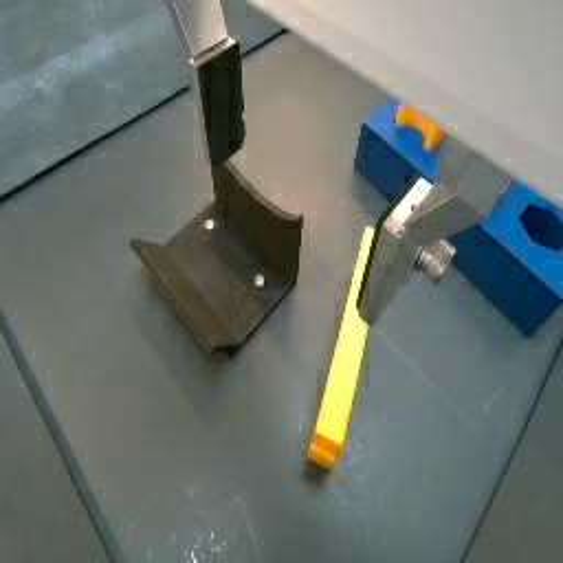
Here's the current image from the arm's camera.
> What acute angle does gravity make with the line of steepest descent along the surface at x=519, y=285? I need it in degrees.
0
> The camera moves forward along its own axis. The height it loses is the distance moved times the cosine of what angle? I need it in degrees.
35
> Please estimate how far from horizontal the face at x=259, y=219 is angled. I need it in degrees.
89
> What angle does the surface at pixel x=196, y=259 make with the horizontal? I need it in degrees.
1
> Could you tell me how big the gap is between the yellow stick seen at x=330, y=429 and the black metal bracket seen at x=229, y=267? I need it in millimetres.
47
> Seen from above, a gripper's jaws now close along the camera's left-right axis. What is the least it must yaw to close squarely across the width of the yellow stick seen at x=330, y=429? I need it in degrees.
18
